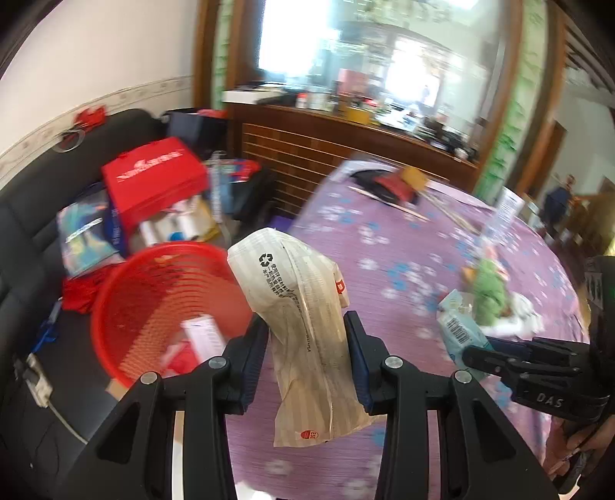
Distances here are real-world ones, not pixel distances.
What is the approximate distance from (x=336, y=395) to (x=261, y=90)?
3.835 ft

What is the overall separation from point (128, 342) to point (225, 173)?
87.9cm

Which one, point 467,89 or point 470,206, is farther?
point 467,89

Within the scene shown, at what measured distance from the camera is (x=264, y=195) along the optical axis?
1.052 m

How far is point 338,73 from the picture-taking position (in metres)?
0.886

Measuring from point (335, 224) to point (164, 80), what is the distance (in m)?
1.435

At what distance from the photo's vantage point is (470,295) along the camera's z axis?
33.9 centimetres

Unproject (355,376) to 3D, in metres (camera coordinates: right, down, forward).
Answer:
(0.020, 0.048, 0.085)

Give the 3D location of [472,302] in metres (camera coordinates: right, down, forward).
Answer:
(0.287, 0.080, 0.331)

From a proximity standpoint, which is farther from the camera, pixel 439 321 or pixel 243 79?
pixel 243 79

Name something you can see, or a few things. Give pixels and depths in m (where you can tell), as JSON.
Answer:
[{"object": "crumpled beige paper bag", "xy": [304, 327], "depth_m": 0.097}, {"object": "red mesh basket", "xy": [154, 304]}, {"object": "sofa", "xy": [27, 215]}, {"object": "wooden counter", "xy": [346, 142], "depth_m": 0.886}]

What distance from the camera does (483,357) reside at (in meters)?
0.138

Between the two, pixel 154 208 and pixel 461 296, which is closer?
pixel 461 296

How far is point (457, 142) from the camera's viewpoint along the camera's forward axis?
2.490ft

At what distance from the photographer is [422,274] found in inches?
14.43

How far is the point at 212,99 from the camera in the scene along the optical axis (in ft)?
3.624

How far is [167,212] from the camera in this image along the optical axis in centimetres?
70.5

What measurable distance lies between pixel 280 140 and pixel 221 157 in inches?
12.15
